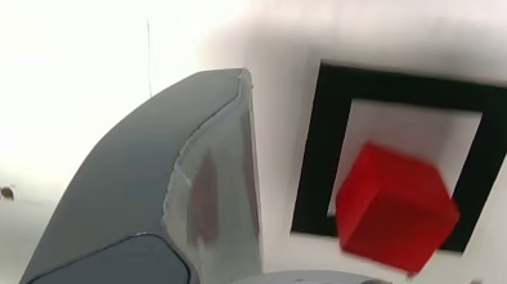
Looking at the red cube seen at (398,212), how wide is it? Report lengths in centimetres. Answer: Around 5.7 cm across.
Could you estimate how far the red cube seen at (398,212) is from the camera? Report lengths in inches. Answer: It's roughly 8.6 in from the lens.
